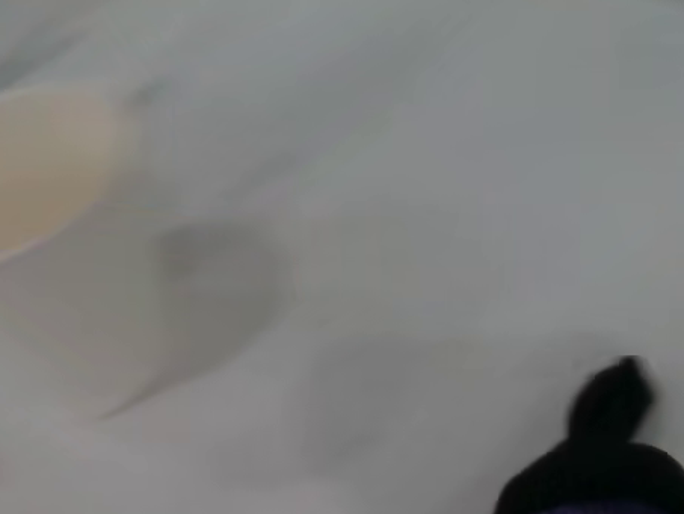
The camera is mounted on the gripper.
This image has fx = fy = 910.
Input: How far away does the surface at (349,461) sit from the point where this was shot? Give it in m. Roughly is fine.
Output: Around 0.25 m.
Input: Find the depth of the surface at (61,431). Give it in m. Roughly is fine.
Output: About 0.28 m.
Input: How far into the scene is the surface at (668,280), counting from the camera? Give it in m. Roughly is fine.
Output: About 0.27 m from the camera.
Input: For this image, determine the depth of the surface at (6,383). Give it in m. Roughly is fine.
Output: I'd estimate 0.30 m.
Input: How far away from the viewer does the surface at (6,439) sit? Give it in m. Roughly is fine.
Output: Around 0.29 m.
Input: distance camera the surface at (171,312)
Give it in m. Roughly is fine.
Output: Roughly 0.30 m from the viewpoint.
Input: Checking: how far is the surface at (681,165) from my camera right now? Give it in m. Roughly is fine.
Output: It's roughly 0.30 m from the lens.
